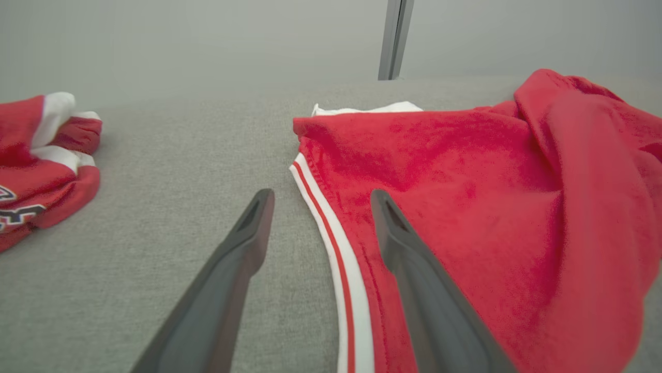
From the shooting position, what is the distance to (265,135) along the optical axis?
0.25m

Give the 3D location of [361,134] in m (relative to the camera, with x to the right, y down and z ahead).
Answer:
(0.022, -0.034, 0.188)

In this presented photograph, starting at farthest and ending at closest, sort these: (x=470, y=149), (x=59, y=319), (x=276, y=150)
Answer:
(x=276, y=150)
(x=470, y=149)
(x=59, y=319)

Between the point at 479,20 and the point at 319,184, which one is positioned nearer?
the point at 319,184

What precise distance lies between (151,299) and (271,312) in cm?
6.9

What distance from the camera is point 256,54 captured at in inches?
22.78

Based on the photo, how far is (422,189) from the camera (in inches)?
7.16

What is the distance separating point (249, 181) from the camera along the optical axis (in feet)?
0.67

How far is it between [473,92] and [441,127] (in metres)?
0.18

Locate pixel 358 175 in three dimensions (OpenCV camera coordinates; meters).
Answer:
(0.020, -0.004, 0.191)

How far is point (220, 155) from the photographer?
9.07 inches

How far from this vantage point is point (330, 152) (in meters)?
0.20

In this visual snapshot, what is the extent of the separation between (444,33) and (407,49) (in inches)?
3.69

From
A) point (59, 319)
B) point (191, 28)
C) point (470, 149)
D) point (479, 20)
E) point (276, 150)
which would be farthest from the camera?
point (479, 20)

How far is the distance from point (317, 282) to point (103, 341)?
0.374 feet

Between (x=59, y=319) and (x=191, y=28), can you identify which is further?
(x=191, y=28)

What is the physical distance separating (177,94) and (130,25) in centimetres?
16.2

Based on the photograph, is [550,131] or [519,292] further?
[550,131]

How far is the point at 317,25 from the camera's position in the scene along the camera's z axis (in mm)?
552

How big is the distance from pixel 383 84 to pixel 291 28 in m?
0.32

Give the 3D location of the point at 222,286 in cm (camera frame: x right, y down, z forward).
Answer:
(-2.8, 2.7, 6.5)

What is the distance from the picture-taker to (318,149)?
197 millimetres

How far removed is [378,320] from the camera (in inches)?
4.87
